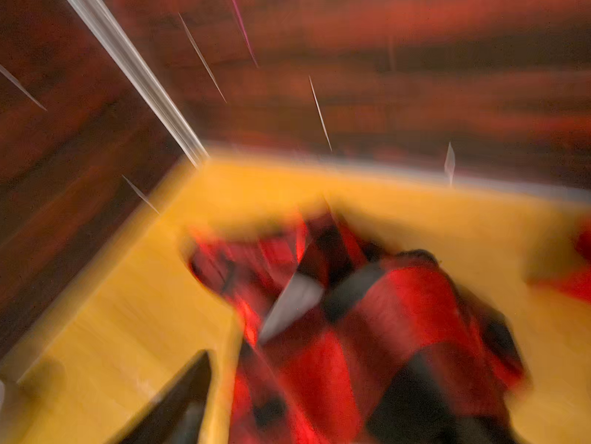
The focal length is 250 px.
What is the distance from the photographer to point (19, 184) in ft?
1.605

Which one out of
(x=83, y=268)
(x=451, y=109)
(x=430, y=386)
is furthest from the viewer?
(x=83, y=268)

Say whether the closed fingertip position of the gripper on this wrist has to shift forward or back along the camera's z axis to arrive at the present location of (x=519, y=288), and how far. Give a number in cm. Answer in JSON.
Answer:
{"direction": "forward", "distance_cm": 18.7}

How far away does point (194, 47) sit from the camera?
465 mm

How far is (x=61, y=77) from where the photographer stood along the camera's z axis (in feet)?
1.630

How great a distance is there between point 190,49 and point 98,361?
0.531m

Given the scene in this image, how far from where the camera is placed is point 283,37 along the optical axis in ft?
1.204

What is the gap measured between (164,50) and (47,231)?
1.384 feet

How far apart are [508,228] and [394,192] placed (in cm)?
15.8

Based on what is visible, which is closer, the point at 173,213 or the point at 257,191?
the point at 257,191

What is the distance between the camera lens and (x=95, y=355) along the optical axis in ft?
1.390

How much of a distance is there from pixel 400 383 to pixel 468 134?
37.2 centimetres

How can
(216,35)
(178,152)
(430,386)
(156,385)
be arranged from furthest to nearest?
(178,152) > (216,35) > (156,385) > (430,386)

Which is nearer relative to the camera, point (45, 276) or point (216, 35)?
point (216, 35)

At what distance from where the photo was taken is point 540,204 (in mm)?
324

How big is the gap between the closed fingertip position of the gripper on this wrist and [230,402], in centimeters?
29.0

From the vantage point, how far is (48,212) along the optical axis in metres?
0.529

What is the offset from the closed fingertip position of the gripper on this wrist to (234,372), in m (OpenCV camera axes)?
(-0.083, 0.137, 0.241)

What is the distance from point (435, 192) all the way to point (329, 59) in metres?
0.249

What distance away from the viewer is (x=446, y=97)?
1.047 feet

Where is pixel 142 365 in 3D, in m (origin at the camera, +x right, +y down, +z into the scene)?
(-0.229, 0.201, 0.385)

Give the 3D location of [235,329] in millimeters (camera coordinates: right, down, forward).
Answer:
(-87, 147, 370)

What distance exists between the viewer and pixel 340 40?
33.0 cm

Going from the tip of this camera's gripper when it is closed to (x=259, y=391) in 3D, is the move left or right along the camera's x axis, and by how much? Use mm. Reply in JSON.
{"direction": "left", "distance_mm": 47}

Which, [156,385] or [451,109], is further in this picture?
[156,385]

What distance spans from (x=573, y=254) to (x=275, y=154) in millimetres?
503

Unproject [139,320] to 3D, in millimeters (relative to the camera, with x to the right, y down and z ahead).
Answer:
(-262, 155, 433)
